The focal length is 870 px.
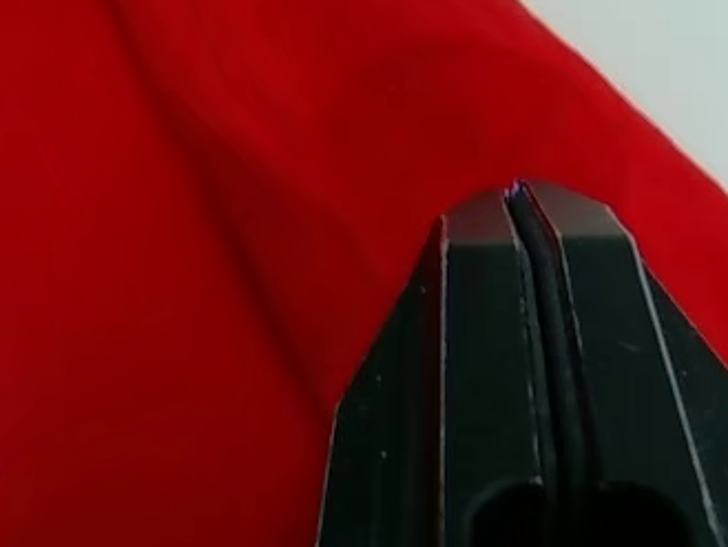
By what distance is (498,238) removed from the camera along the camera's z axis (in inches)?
2.85

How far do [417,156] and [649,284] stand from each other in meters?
0.051

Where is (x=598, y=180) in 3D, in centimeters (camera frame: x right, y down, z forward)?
(3.0, -1.2, 10.7)

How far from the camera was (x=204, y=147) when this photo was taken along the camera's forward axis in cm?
12.0

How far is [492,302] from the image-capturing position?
0.216 ft

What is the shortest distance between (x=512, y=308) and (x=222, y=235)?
60 mm

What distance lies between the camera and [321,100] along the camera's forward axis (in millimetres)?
122

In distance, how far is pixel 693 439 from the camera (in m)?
0.057

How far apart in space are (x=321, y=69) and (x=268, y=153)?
2.0 centimetres

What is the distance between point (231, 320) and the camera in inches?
4.28

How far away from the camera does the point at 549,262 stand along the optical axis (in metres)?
0.070

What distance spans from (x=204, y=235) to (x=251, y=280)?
11 mm

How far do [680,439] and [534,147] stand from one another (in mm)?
60

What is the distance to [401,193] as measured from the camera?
10.9 centimetres

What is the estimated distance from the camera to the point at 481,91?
11.5 centimetres

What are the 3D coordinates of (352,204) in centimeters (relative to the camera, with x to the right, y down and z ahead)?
(-0.1, -0.9, 10.7)

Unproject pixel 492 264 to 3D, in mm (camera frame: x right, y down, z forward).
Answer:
(10, -1, 69)
